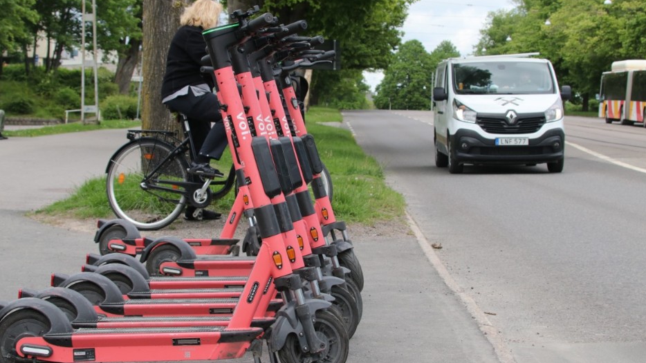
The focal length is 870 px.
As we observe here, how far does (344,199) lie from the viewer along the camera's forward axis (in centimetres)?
978

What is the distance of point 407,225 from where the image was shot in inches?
367

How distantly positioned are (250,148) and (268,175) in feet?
0.63

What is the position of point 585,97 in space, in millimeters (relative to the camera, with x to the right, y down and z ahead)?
(23199, -7458, 77011)

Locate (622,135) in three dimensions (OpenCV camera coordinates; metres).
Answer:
(10.78, -1.67, 31.40)

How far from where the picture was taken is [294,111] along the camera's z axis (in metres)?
6.19

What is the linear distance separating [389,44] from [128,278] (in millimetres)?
58484

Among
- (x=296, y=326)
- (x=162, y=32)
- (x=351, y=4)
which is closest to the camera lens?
(x=296, y=326)

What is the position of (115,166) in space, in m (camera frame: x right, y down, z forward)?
(-2.03, -0.14, 8.49)

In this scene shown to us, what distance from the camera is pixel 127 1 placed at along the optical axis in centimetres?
5056

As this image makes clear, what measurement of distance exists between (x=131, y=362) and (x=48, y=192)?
7.52m

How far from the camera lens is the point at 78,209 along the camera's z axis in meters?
9.28

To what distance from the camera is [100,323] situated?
14.5 ft

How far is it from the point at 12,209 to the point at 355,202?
3867mm

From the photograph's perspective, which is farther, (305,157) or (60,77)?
(60,77)

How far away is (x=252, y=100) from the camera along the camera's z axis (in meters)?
4.47

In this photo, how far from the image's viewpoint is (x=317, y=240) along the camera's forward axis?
5.11m

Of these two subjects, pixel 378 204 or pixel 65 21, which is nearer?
pixel 378 204

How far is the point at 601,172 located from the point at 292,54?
466 inches

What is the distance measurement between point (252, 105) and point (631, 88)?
134 ft

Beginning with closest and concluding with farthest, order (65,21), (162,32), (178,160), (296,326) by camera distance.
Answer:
(296,326), (178,160), (162,32), (65,21)

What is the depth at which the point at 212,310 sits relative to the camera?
4802mm
